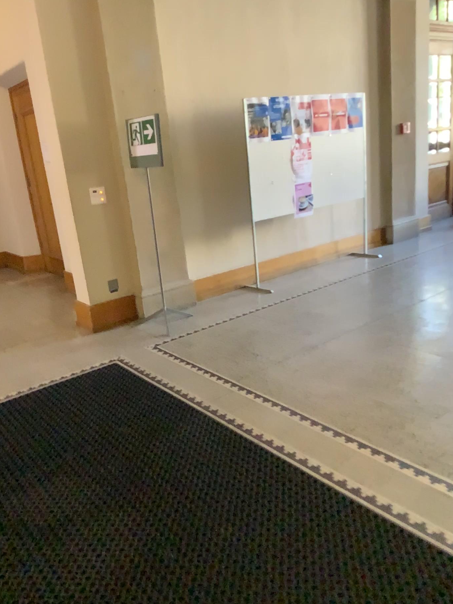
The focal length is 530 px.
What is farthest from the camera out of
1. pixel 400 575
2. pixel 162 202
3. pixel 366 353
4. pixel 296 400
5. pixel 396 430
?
pixel 162 202

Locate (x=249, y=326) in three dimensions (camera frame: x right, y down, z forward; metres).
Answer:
(0.20, 0.21, 4.54)

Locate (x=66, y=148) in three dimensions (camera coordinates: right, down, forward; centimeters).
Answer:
(-135, -129, 440)

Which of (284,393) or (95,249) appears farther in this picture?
(95,249)

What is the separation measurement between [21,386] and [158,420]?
4.11 ft

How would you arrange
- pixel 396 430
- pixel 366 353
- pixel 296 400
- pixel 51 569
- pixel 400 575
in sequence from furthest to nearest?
pixel 366 353 > pixel 296 400 > pixel 396 430 > pixel 51 569 > pixel 400 575

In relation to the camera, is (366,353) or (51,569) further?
(366,353)

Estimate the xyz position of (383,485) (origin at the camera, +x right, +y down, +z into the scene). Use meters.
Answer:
(0.70, 0.82, 2.37)

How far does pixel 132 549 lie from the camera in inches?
84.2

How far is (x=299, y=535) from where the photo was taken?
7.00 feet

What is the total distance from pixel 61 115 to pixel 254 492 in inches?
136

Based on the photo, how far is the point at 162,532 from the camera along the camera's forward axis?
2.22m

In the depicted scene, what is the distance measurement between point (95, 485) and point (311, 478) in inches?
41.1

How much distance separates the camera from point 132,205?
15.7 ft

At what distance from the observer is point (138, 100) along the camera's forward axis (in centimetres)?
463

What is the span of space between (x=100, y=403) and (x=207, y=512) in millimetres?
1356

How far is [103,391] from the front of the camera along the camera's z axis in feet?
11.8

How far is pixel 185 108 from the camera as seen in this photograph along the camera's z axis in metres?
4.94

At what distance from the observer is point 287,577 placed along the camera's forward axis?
193 centimetres

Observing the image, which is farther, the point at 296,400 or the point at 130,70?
the point at 130,70

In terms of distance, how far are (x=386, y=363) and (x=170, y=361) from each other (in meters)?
1.57

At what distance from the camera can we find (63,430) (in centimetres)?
311

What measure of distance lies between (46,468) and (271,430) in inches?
47.8
